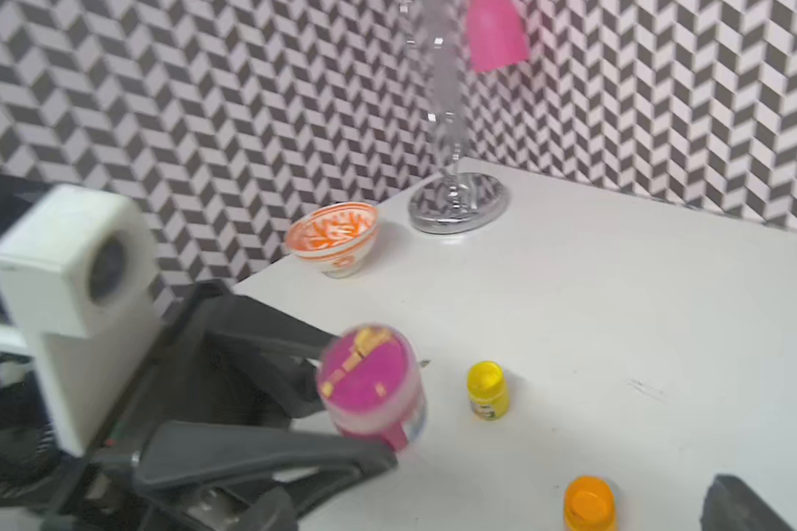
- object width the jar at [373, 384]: 3.8 cm.
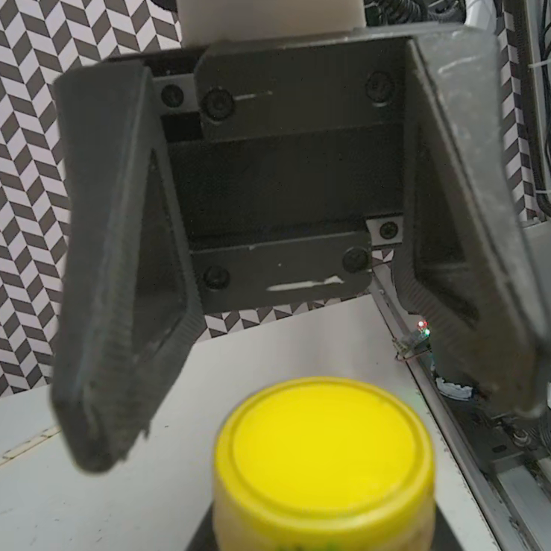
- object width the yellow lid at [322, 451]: 3.1 cm.
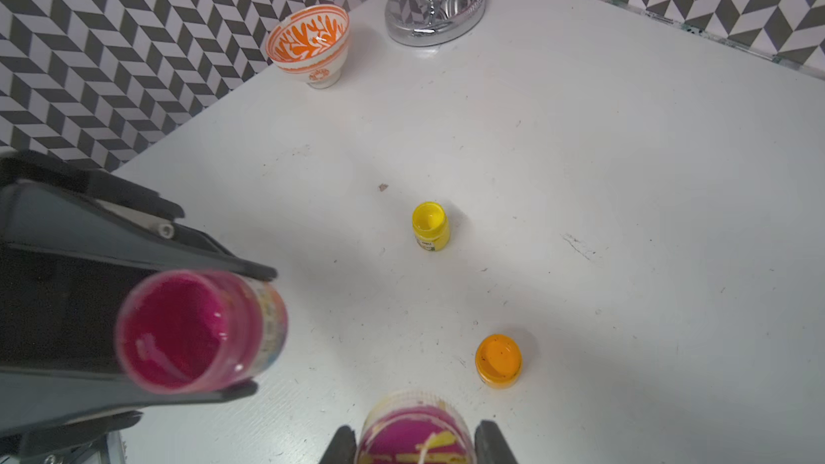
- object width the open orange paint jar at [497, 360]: 3.3 cm.
